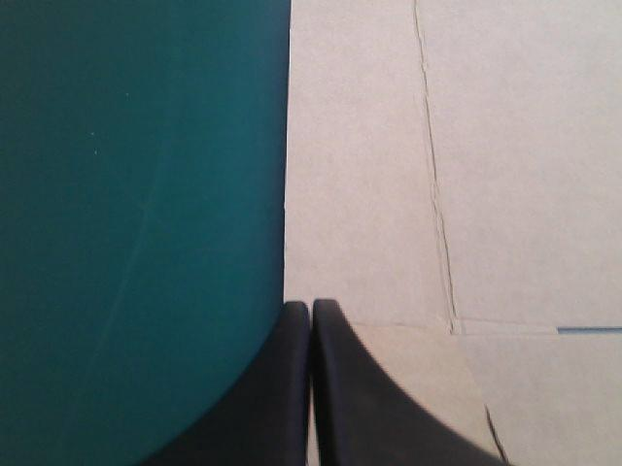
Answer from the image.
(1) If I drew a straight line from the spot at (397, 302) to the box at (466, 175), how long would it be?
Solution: 9.8 centimeters
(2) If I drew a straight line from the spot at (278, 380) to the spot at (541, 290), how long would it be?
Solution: 24.5 centimeters
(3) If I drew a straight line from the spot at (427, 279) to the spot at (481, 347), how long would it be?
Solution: 4.6 centimeters
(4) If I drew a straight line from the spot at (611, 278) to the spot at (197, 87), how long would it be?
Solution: 29.1 centimeters
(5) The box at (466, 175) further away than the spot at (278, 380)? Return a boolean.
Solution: true
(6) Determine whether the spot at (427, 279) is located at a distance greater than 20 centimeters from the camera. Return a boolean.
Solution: true
